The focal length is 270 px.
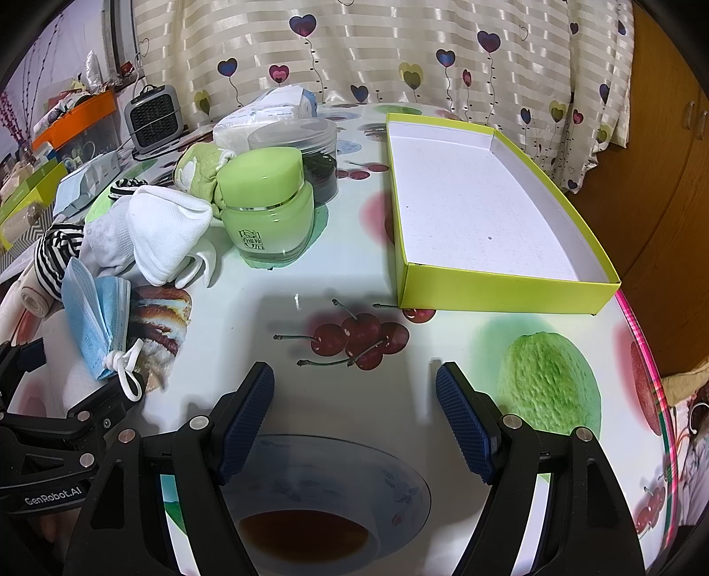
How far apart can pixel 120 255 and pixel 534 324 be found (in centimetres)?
29.4

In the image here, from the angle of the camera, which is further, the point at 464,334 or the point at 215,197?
the point at 215,197

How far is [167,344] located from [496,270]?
208 mm

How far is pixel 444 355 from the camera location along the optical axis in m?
0.13

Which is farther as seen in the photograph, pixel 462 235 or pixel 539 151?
pixel 539 151

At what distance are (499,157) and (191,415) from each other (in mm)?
391

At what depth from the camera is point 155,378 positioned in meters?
0.12

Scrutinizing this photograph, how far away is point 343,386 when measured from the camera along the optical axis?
0.393 ft

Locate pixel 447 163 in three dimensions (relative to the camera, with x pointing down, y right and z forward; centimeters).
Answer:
(-14.5, 10.3, 25.8)

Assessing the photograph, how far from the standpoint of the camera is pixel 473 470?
0.07 meters

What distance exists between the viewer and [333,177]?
0.20m

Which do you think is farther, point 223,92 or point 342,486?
point 223,92

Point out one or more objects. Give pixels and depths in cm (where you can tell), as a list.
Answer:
- lime-green box (510, 293): 12.5 cm
- green jar (266, 204): 13.3 cm
- clear lidded jar (301, 138)

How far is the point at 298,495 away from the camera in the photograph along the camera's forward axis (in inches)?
3.47

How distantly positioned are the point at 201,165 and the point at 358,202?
0.455 ft

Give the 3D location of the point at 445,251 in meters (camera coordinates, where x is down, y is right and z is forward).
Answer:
(-0.030, 0.060, 0.170)

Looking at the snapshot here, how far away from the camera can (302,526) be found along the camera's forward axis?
0.08 metres

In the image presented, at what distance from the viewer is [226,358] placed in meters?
0.13
